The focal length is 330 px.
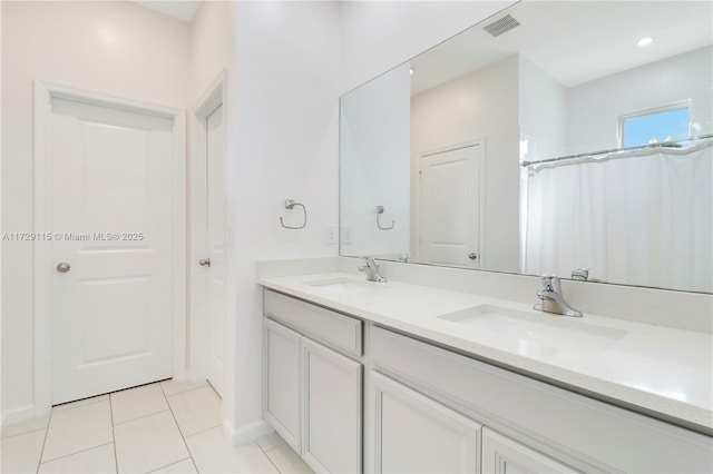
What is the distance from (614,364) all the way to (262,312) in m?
1.57

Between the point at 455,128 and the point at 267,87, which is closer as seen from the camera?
the point at 455,128

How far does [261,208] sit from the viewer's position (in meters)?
1.83

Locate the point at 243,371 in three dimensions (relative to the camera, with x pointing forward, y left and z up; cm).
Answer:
(177, 61, -72)

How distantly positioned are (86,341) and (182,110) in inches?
68.4

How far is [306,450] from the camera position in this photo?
146 centimetres

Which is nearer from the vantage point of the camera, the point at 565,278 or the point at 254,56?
the point at 565,278

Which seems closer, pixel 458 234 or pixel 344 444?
pixel 344 444

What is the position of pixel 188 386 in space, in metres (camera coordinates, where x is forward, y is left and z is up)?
(2.40, 1.22, -1.09)

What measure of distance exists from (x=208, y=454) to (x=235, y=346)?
53cm

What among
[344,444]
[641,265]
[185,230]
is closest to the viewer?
[641,265]

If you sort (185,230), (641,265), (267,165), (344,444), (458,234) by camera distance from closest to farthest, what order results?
(641,265)
(344,444)
(458,234)
(267,165)
(185,230)

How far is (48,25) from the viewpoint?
203cm

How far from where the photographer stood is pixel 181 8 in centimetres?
235

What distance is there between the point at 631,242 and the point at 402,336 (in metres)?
0.79

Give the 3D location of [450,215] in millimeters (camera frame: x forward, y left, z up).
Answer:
(1589, -453, 104)

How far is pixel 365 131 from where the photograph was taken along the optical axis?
6.78 feet

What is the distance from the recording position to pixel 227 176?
179 cm

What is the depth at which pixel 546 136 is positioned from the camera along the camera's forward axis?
4.06 ft

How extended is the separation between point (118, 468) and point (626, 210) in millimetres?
2365

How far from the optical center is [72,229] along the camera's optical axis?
7.08 feet

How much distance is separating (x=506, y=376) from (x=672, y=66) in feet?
3.42

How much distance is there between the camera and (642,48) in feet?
3.42
